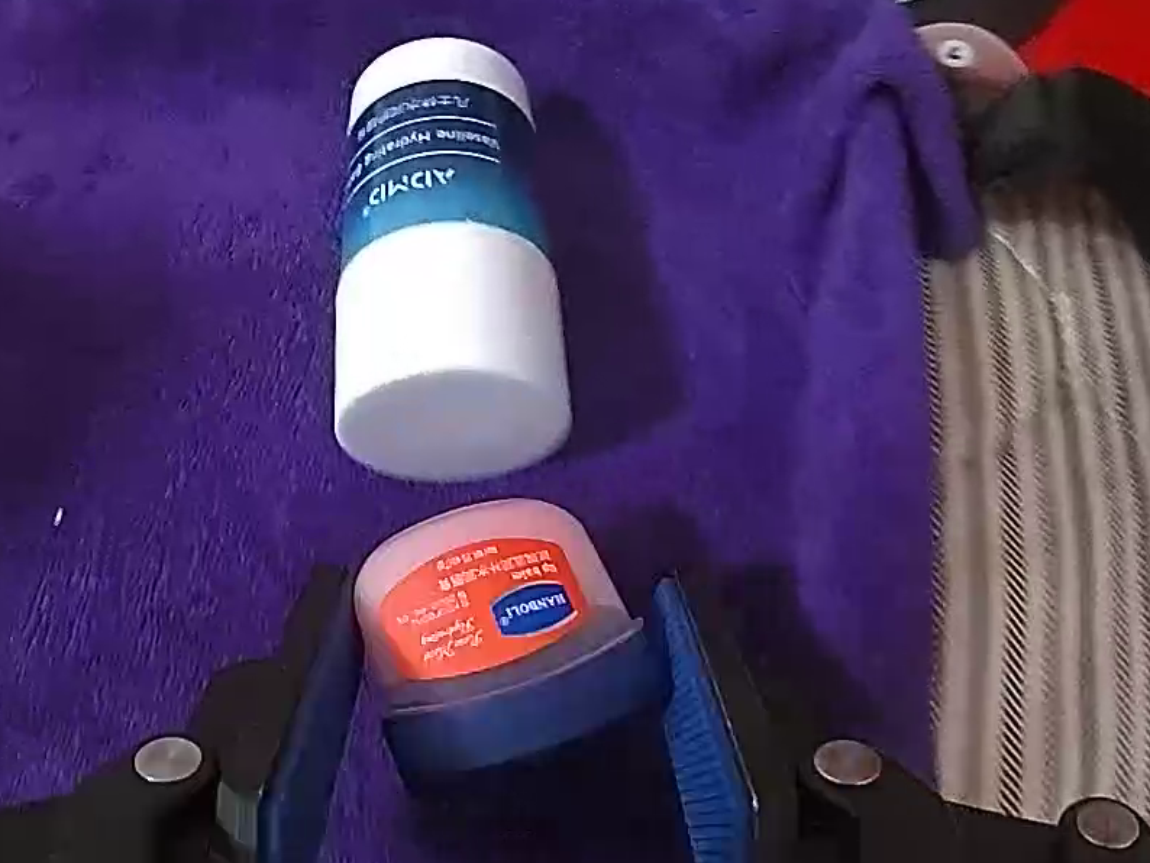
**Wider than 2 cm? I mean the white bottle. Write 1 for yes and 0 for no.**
1

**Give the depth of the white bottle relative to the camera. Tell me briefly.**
Roughly 12.3 cm.

